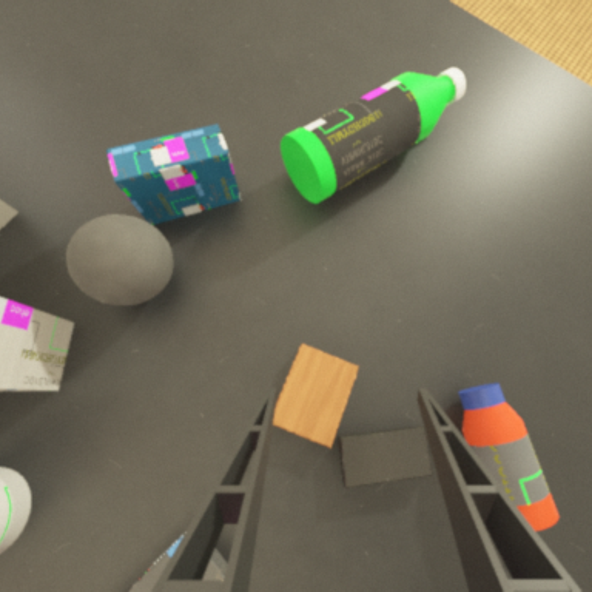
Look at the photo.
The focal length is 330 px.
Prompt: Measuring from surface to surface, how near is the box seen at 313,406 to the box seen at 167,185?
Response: Approximately 148 millimetres.

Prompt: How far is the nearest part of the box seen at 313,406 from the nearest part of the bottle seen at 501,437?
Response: Approximately 80 millimetres.

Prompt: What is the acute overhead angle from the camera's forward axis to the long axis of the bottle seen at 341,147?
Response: Approximately 53 deg.

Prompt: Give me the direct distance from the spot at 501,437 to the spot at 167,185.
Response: Approximately 306 millimetres.

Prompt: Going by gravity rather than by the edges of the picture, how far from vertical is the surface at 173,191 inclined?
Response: Approximately 0 deg.

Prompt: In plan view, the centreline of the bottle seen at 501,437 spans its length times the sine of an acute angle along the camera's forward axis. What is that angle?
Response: Approximately 78 deg.

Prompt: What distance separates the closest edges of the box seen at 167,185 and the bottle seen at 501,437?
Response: Approximately 251 millimetres.

